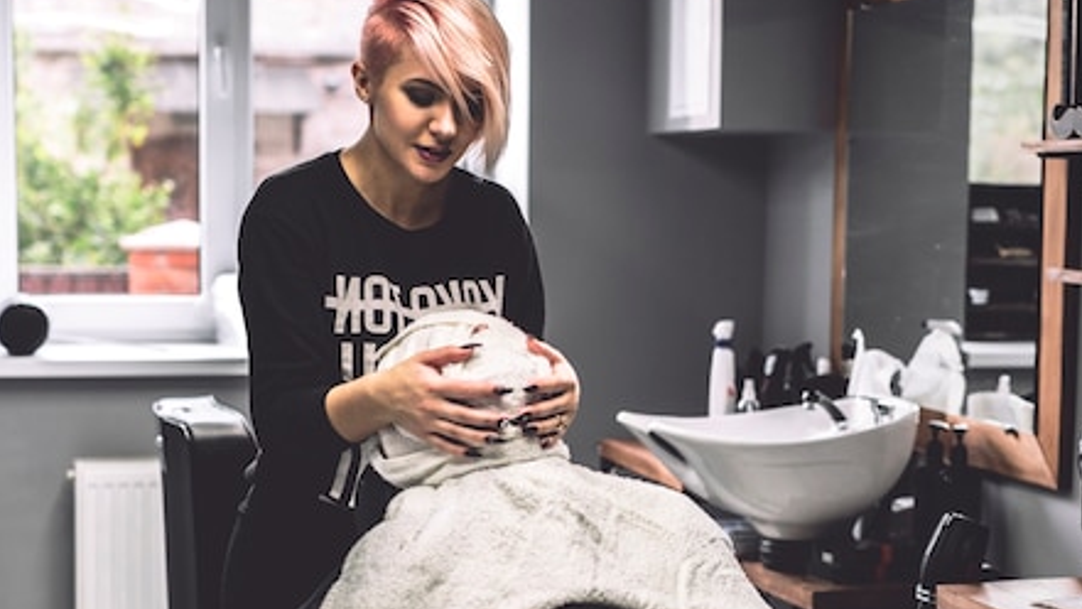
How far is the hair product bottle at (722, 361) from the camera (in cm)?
394.9
